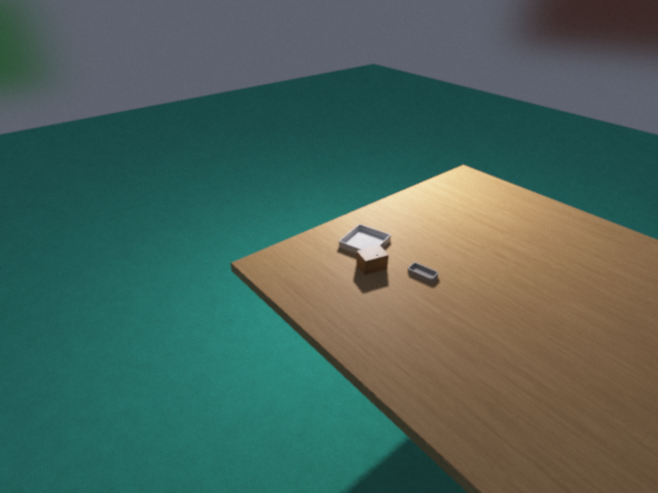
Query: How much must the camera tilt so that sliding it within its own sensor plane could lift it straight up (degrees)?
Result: 34
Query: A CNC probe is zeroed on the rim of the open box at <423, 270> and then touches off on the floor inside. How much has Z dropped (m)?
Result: 0.010
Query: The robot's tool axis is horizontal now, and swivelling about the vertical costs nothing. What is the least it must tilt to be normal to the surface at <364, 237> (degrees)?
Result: 89
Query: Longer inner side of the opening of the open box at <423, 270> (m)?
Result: 0.067
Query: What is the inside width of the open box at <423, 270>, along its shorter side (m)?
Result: 0.032
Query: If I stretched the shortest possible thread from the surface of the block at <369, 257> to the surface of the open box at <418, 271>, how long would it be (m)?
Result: 0.053
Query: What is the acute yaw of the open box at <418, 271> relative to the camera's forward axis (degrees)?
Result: 52
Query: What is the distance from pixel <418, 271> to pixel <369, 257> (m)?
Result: 0.139
